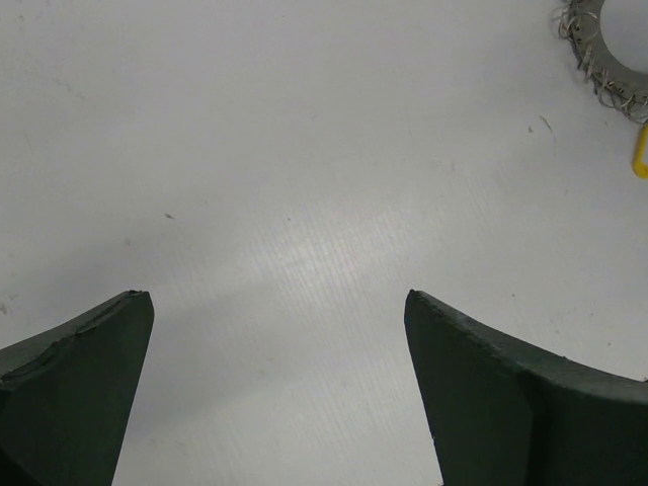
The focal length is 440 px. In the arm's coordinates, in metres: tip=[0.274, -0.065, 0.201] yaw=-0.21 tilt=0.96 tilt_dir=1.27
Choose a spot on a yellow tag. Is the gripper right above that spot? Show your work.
Yellow tag: at (645, 171)
Where the gripper would land: (246, 291)
Offset right in the image ~ 0.333 m
Offset up in the image ~ 0.100 m
Image right, in the arm's axes = (cos(yaw), sin(yaw)) = (cos(-0.21), sin(-0.21)) = (0.978, -0.208)
Image up, in the arm's axes = (-sin(yaw), cos(yaw)) = (0.208, 0.978)
Move = offset right * image right + offset up * image up = 0.333 * (0.978, -0.208) + 0.100 * (0.208, 0.978) = (0.346, 0.029) m
Goal = tip + move = (0.274, -0.065) + (0.346, 0.029) = (0.620, -0.036) m
Length of the move = sqrt(0.346**2 + 0.029**2) = 0.347 m
Lined up (within 0.02 m)? 0.347 >= 0.02, so no
